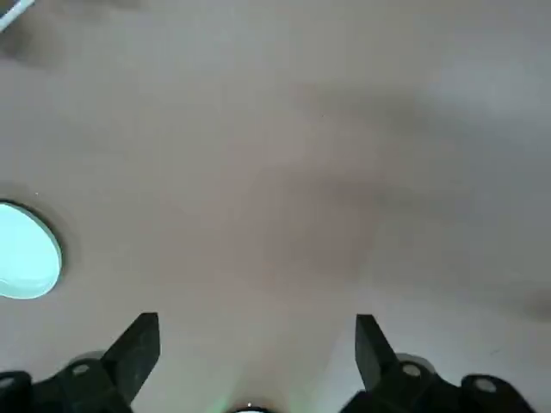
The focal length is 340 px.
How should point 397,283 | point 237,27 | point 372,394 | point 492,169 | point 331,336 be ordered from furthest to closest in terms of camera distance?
point 331,336 → point 397,283 → point 492,169 → point 237,27 → point 372,394

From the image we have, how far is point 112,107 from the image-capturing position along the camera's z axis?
0.469 m

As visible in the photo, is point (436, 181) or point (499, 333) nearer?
point (436, 181)

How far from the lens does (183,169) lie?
497 mm

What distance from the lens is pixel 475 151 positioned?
18.02 inches

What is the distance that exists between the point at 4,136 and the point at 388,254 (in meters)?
0.613

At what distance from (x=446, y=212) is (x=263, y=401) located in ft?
1.682

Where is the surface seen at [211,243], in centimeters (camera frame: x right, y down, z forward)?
(-10.6, 5.2, 54.2)

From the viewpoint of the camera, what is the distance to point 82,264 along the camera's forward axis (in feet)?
1.893

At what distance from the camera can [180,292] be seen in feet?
1.921

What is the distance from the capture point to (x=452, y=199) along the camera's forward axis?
1.597 ft

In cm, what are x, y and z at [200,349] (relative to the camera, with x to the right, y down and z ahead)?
(-14.6, 26.4, 63.4)

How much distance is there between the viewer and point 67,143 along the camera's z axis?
1.620 feet

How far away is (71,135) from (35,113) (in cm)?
5.7

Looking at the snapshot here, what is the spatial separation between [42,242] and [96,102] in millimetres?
266

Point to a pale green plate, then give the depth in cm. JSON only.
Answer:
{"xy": [27, 262], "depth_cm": 58.0}

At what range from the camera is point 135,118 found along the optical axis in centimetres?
47.2

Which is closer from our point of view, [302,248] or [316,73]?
[316,73]
